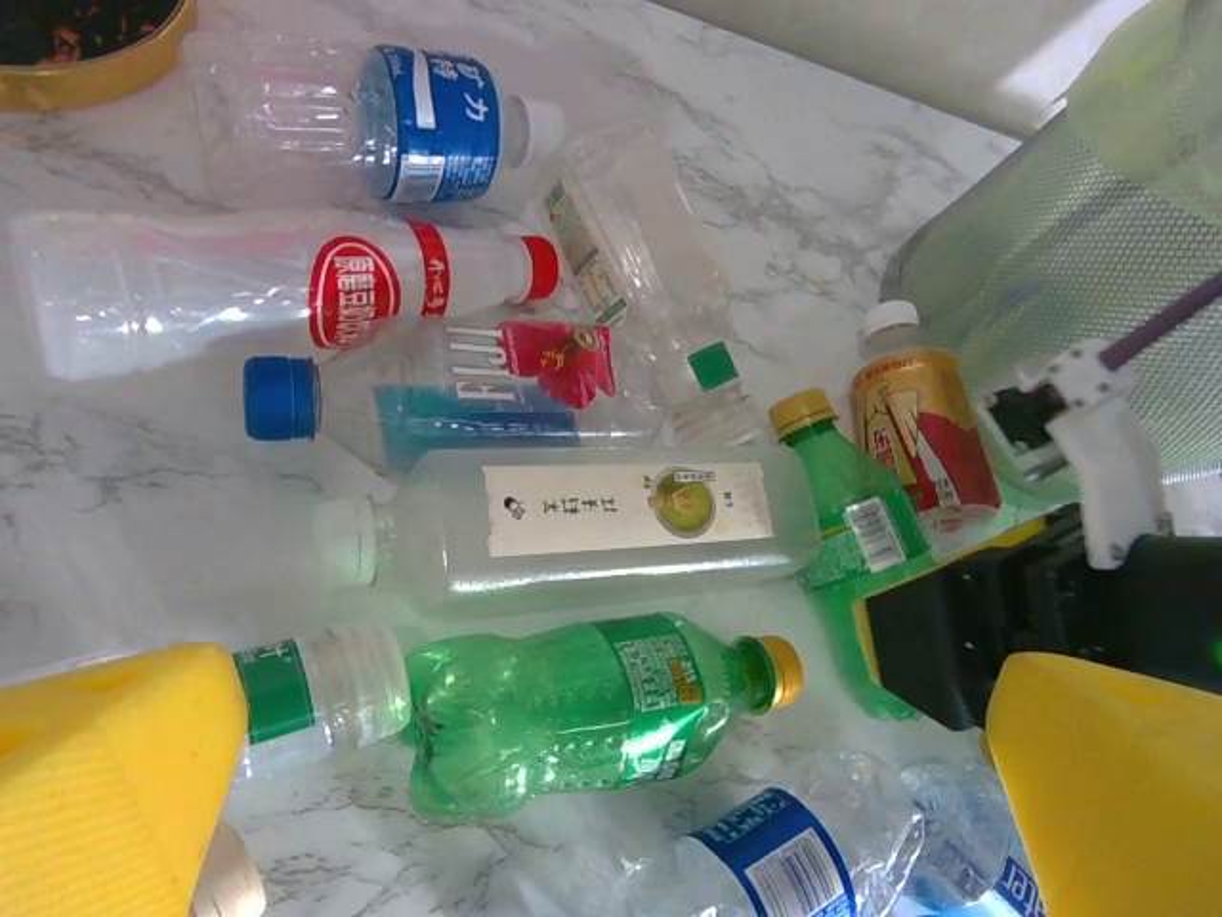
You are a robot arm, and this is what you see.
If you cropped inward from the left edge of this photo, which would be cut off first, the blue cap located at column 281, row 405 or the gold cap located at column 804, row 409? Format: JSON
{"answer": "the blue cap"}

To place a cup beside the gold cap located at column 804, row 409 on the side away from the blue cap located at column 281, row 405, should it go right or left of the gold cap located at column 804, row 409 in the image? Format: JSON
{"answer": "right"}

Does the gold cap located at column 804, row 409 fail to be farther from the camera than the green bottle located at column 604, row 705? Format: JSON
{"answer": "no"}

